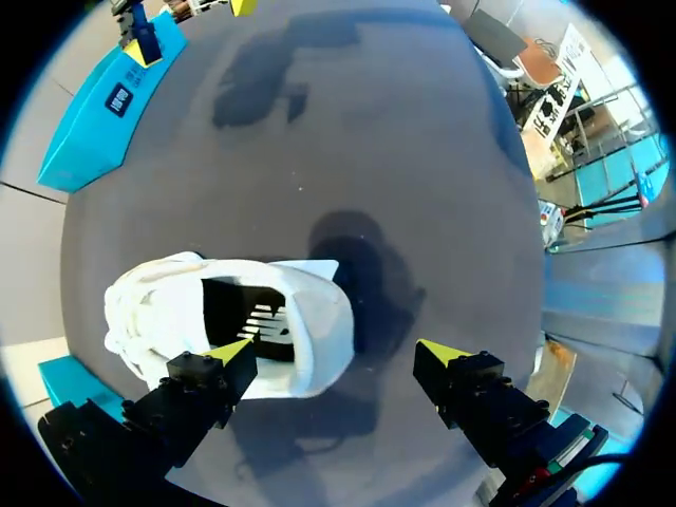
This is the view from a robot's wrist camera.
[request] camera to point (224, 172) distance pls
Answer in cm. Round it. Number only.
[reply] 21
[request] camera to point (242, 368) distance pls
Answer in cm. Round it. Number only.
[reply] 8
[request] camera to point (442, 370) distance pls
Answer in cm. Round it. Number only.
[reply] 7
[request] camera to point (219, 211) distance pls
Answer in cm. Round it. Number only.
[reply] 21
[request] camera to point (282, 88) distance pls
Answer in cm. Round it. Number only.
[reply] 22
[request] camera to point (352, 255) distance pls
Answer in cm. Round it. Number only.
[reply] 21
